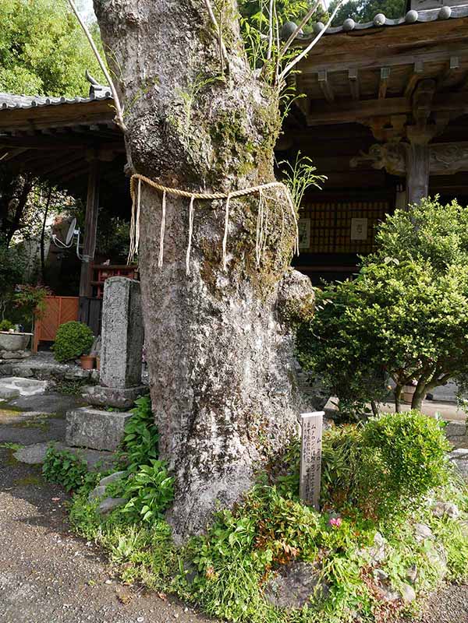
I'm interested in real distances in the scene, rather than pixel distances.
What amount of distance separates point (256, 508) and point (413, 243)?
2339mm

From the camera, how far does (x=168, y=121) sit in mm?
2875

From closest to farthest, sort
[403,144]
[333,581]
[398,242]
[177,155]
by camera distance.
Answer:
[333,581] → [177,155] → [398,242] → [403,144]

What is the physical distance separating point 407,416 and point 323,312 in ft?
3.84

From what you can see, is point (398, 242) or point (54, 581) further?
point (398, 242)

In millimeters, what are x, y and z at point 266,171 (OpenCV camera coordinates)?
(227, -980, 3186)

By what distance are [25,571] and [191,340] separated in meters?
1.62

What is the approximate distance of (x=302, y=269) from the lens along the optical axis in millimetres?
8773

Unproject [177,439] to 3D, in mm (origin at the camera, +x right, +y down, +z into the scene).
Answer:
(-377, 856, 3037)

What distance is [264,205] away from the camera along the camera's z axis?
3.07 m

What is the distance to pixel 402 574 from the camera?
2.48 metres

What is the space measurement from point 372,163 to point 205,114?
194 inches

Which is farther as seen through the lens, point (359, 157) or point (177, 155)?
point (359, 157)

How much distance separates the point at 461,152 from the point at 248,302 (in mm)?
5043

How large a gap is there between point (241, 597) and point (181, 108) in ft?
9.35

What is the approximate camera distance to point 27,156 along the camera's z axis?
9578mm

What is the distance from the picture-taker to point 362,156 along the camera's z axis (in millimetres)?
7281

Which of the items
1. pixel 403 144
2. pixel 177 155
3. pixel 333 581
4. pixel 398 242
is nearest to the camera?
pixel 333 581

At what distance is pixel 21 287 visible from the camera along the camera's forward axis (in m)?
8.91

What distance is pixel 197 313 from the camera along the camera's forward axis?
297 cm

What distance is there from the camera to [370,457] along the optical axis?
8.45 feet

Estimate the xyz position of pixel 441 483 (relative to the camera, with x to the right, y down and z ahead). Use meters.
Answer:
(1.10, 0.91, 2.41)

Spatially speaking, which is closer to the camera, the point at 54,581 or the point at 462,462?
the point at 54,581
